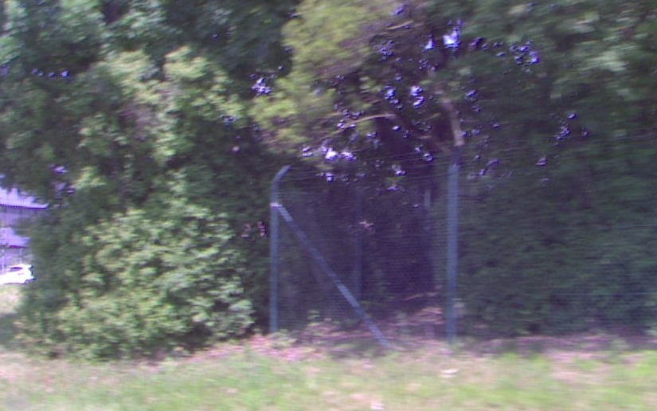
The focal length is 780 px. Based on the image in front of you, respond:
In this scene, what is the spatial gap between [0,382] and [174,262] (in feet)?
8.63

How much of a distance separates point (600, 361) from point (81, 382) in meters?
6.04

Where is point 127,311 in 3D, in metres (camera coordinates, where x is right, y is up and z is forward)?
(-2.70, -1.40, 10.86)

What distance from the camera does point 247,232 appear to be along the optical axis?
12169mm

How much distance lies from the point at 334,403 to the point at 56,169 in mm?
7729

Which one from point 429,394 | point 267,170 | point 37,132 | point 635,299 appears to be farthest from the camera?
point 267,170

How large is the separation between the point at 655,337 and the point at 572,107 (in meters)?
3.09

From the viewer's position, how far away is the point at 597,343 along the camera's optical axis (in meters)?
9.66

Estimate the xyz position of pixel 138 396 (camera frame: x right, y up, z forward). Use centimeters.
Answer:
(-199, -195, 839)

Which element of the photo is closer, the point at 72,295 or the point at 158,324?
the point at 158,324

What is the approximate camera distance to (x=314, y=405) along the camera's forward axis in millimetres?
7604

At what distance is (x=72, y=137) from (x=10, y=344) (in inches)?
136

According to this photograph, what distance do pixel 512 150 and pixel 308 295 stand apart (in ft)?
15.7

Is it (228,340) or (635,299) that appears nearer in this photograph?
(635,299)

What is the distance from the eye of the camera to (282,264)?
1283 cm

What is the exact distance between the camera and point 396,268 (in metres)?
15.8

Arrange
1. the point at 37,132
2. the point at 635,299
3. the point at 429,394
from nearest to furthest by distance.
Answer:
the point at 429,394
the point at 635,299
the point at 37,132

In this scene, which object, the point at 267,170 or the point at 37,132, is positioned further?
the point at 267,170

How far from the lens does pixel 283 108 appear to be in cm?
1006

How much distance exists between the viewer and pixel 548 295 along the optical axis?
34.1 feet

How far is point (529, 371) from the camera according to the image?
27.0 feet

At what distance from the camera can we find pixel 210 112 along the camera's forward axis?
11.1m

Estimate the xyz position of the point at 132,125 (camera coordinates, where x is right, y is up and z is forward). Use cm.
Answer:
(-279, 108, 1182)
